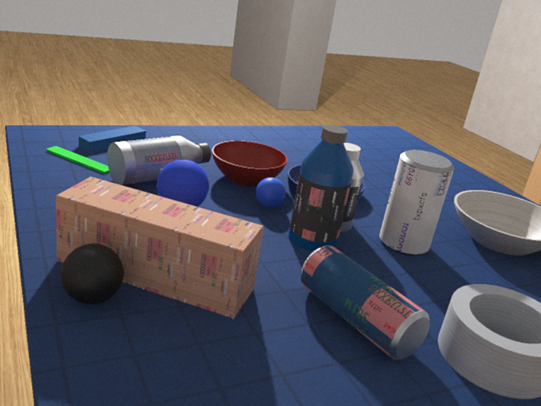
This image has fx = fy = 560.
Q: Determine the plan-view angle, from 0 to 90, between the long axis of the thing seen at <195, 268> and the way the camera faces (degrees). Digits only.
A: 76
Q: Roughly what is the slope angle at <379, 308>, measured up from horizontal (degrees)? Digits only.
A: 44
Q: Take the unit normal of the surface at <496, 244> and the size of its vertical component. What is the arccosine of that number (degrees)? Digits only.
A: 48
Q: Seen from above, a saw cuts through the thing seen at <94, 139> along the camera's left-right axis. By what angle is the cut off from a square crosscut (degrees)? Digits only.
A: 35
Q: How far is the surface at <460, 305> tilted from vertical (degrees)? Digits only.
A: 90
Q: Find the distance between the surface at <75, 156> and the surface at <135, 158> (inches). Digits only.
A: 5.3
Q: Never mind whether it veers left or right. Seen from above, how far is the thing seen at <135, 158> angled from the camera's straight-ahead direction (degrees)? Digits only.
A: 47
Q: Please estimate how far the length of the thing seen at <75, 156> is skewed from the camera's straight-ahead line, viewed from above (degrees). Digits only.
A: 66
